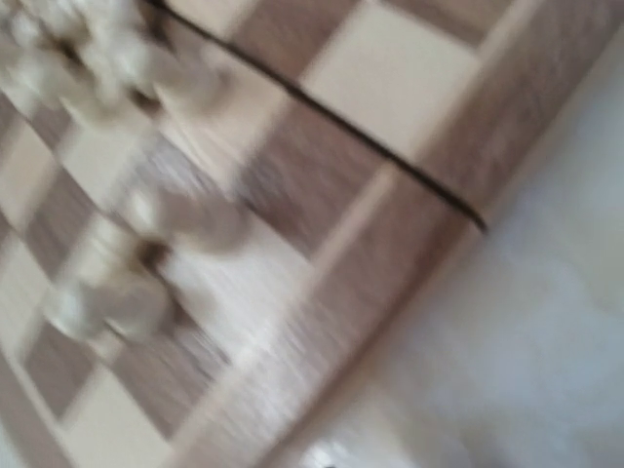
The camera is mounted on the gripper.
Input: What's the distance from my viewpoint to the surface at [534, 344]?
Output: approximately 109 millimeters
Input: What's the range from the camera to the surface at [570, 178]?
Output: approximately 111 millimeters
Input: Is the surface at [308, 361] located more distant from the camera compared to the surface at [34, 175]? True or false?
Output: false
Input: Quick one: depth of the surface at [239, 393]?
Output: approximately 110 millimeters
Input: Between the surface at [534, 344] and the surface at [15, 151], what's the distance?
Output: approximately 173 millimeters
Input: I want to know how far the surface at [121, 149] is from the surface at [308, 361].
Output: approximately 80 millimeters
